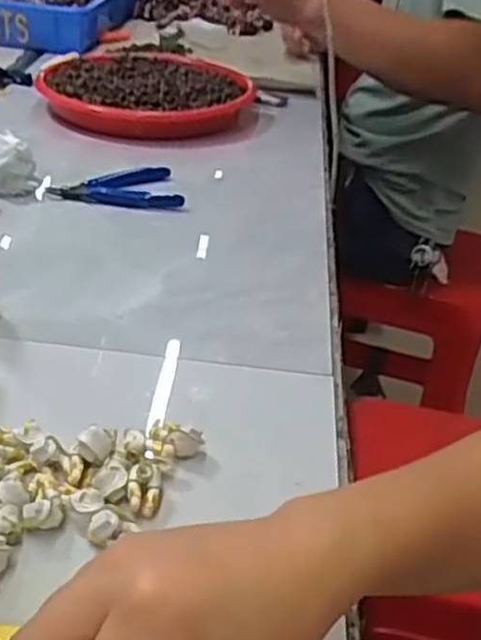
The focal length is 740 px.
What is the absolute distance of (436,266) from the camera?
128.9 centimetres

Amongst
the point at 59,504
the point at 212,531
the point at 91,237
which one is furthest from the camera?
the point at 91,237

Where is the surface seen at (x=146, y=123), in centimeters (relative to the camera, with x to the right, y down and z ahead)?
(-10.8, -21.1, 86.9)

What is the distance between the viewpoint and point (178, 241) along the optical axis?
0.657 m

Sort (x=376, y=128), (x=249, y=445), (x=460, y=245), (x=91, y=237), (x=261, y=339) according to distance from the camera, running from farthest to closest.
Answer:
1. (x=460, y=245)
2. (x=376, y=128)
3. (x=91, y=237)
4. (x=261, y=339)
5. (x=249, y=445)

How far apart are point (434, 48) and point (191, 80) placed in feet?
0.979

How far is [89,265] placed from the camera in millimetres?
607

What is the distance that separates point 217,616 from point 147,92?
29.91 inches

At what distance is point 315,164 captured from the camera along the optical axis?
34.70 inches

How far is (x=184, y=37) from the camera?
52.06 inches

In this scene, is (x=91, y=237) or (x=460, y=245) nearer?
(x=91, y=237)

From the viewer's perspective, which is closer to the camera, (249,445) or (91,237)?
(249,445)

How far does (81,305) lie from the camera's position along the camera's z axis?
1.802ft

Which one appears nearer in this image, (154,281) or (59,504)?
(59,504)

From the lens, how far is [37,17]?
1159mm

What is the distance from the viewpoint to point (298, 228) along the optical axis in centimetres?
72.4

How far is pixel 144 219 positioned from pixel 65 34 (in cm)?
60.6

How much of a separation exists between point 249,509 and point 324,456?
63mm

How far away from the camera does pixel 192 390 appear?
1.530 feet

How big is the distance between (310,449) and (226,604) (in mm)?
210

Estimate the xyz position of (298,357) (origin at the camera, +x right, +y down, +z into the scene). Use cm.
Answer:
(3.9, 2.8, 51.4)

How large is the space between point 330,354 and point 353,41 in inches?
22.69

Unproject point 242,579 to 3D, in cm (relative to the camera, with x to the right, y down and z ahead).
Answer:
(0.1, 8.5, 23.1)
